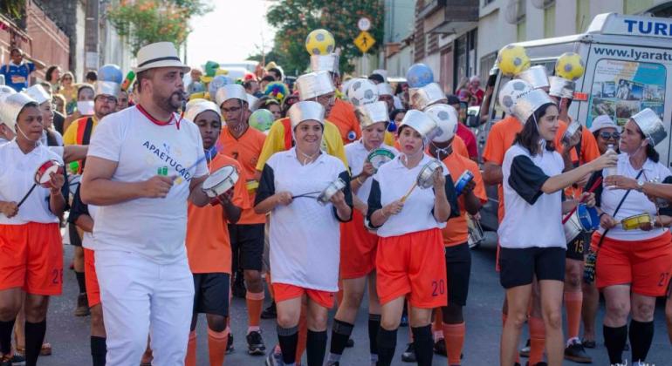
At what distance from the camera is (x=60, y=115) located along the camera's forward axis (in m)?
13.0

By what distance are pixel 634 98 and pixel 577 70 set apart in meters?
1.12

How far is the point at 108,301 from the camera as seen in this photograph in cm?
541

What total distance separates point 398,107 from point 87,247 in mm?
5522

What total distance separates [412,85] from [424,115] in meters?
3.64

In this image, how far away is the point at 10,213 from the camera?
23.5 feet

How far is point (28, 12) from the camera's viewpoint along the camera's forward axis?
3047cm

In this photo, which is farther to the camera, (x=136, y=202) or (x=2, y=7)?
(x=2, y=7)

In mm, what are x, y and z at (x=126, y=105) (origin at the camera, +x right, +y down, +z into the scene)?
(-2095, -783, 11008)

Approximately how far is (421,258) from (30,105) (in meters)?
2.82

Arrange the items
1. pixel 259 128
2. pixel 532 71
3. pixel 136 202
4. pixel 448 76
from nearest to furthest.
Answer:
1. pixel 136 202
2. pixel 532 71
3. pixel 259 128
4. pixel 448 76

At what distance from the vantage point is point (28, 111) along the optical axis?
7.38 metres

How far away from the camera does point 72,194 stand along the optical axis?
26.1ft

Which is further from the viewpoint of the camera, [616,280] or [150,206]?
[616,280]

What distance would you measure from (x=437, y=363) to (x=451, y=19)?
24.0 meters

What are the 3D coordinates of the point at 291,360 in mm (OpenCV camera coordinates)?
(-290, 1145, 7078)

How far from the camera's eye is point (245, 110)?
8.87 meters

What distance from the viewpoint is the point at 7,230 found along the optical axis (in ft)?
23.8

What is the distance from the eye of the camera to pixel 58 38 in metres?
38.7

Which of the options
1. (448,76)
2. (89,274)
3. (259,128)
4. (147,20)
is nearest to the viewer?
(89,274)

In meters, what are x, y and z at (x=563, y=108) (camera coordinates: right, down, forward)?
(1.79, -0.59, 8.65)

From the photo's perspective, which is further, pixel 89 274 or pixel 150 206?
pixel 89 274

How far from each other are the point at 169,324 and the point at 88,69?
22.2 m
